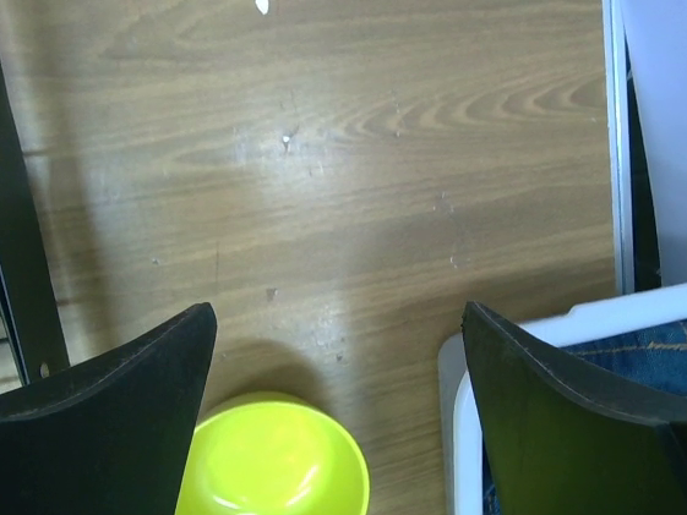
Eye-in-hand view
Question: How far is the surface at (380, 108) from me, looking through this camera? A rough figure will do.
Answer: Close to 0.29 m.

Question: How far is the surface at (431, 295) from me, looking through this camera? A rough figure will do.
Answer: Close to 0.31 m.

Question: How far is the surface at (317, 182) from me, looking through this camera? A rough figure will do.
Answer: Close to 0.28 m.

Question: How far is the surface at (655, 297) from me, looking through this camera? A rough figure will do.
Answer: Close to 0.23 m.

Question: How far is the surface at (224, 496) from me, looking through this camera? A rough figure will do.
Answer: Close to 0.29 m.

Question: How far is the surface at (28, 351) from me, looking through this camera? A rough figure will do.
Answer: Close to 0.21 m.

